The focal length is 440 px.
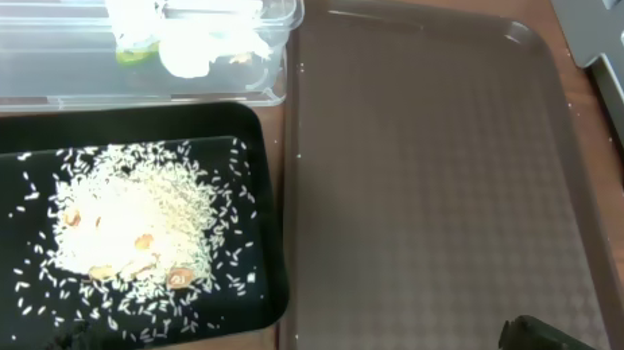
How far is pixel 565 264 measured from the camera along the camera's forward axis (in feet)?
1.323

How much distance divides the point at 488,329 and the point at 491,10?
37.8cm

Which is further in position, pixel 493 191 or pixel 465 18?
pixel 465 18

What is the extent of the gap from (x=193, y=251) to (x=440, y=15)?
1.235ft

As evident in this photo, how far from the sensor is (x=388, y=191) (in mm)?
403

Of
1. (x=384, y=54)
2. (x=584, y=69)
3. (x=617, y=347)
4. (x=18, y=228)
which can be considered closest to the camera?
(x=18, y=228)

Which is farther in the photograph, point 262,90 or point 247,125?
point 262,90

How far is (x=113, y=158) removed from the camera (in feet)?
1.210

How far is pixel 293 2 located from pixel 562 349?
1.058ft

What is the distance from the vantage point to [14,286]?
1.018 feet

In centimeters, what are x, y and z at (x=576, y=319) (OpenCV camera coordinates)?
(22.9, 12.6, 38.1)

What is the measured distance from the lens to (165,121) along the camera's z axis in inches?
14.55

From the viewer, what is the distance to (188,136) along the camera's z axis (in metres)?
0.389

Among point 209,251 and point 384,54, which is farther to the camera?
point 384,54

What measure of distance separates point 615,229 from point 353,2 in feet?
1.163

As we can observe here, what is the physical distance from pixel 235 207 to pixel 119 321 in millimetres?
124

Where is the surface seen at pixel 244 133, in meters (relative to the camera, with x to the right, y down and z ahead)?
(-0.061, -0.037, 0.395)

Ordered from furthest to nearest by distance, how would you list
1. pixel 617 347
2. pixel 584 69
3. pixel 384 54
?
1. pixel 584 69
2. pixel 384 54
3. pixel 617 347

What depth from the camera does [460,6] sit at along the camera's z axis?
533mm

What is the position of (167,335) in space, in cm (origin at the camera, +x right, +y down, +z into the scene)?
(-10.7, 11.9, 31.6)

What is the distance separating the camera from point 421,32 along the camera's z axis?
0.499 meters

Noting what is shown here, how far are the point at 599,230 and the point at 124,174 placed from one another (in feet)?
1.442

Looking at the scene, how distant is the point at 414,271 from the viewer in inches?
14.72
